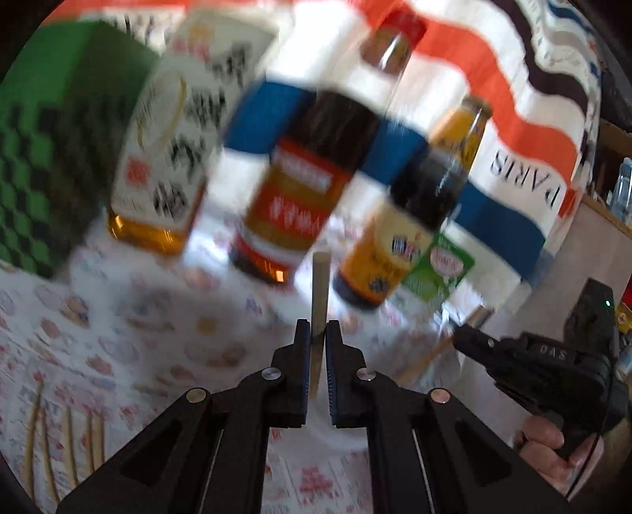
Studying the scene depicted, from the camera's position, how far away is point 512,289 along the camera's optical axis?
0.23 m

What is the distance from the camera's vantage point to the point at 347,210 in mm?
214

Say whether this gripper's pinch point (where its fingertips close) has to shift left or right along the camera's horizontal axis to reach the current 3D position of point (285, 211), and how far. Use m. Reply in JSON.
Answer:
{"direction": "left", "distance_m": 0.019}

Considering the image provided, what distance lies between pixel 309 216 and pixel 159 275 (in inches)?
4.20

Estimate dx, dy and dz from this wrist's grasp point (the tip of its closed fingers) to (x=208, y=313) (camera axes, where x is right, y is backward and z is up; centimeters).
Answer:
(-6.9, -1.6, 0.2)

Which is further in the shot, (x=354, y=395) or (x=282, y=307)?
(x=282, y=307)

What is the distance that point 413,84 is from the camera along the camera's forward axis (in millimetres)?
156

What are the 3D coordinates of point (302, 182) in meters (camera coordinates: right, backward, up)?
(-0.008, -0.149, 0.052)

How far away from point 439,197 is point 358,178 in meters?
0.07

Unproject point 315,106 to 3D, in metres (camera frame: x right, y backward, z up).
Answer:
(0.000, -0.137, 0.105)

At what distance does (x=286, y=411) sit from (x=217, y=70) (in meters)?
0.16

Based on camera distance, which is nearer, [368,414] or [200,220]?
[368,414]

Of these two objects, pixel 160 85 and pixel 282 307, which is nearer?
pixel 160 85

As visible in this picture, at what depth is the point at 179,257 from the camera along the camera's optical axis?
15.1 centimetres

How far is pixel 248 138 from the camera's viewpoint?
151 mm

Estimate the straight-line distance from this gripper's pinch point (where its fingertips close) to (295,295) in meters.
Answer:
0.07

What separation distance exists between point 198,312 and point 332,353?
9.6 centimetres

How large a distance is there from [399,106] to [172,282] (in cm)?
22.1

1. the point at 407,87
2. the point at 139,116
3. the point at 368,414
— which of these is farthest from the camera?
the point at 407,87

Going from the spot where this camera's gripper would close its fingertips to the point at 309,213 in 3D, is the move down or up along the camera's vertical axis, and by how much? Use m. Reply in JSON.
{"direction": "up", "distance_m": 0.069}

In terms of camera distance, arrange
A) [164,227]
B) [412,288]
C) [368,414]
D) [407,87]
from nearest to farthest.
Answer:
[368,414]
[164,227]
[407,87]
[412,288]

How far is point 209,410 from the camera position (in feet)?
0.20

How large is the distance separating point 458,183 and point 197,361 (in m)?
0.27

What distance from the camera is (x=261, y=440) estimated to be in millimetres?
51

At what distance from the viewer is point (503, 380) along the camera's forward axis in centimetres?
15.5

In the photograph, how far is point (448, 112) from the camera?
0.538 feet

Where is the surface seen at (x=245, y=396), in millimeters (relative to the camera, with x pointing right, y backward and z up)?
(-22, -66, -42)
